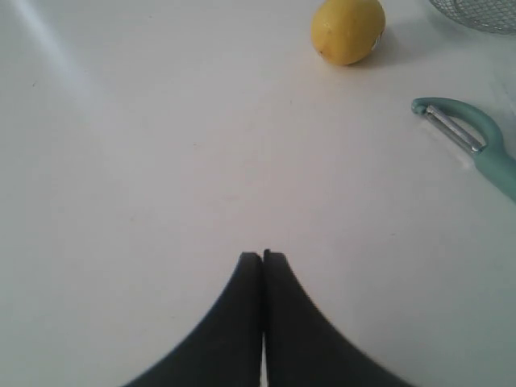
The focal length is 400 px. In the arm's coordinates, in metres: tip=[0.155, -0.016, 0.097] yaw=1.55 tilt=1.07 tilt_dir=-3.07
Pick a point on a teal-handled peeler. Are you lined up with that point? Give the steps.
Teal-handled peeler: pixel (495, 164)
Where the gripper would land if lowered straight down: (293, 374)
Error right in the image ≈ 0.130 m
Error up in the image ≈ 0.110 m
Image right, in the arm's axes = (cos(yaw), sin(yaw)) = (cos(1.55), sin(1.55)) = (0.021, 1.000)
Image up, in the arm's axes = (-sin(yaw), cos(yaw)) = (-1.000, 0.021)
Move = error right * image right + error up * image up = 0.130 * (0.021, 1.000) + 0.110 * (-1.000, 0.021) = (-0.107, 0.132) m
New position = tip + move = (0.155, -0.016) + (-0.107, 0.132) = (0.048, 0.116) m
Length of the move = sqrt((-0.107)^2 + 0.132^2) = 0.170 m
Lined up (within 0.02 m)? 0.170 >= 0.02, so no
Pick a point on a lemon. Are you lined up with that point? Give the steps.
Lemon: pixel (348, 27)
Where the gripper would land if lowered straight down: (293, 374)
Error right in the image ≈ 0.060 m
Error up in the image ≈ 0.233 m
Image right, in the arm's axes = (cos(yaw), sin(yaw)) = (cos(1.55), sin(1.55)) = (0.021, 1.000)
Image up, in the arm's axes = (-sin(yaw), cos(yaw)) = (-1.000, 0.021)
Move = error right * image right + error up * image up = 0.060 * (0.021, 1.000) + 0.233 * (-1.000, 0.021) = (-0.232, 0.065) m
New position = tip + move = (0.155, -0.016) + (-0.232, 0.065) = (-0.077, 0.049) m
Length of the move = sqrt((-0.232)^2 + 0.065^2) = 0.241 m
Lined up (within 0.02 m)? 0.241 >= 0.02, so no
